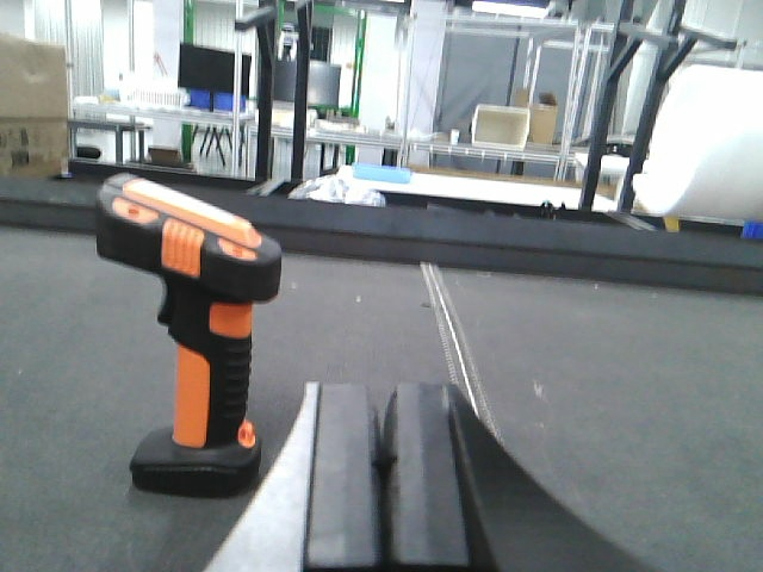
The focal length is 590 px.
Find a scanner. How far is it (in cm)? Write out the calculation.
Location: (197, 346)
Opposite edges: (188, 196), (188, 492)
Size in pixels = 492 − 196 = 296 px
Actual size ≈ 18.2 cm
Depth = focal length × actual size ÷ size in pixels = 590 × 18.2 ÷ 296 = 36.3 cm
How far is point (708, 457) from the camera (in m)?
0.47
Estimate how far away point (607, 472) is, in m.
0.44
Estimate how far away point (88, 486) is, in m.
0.38
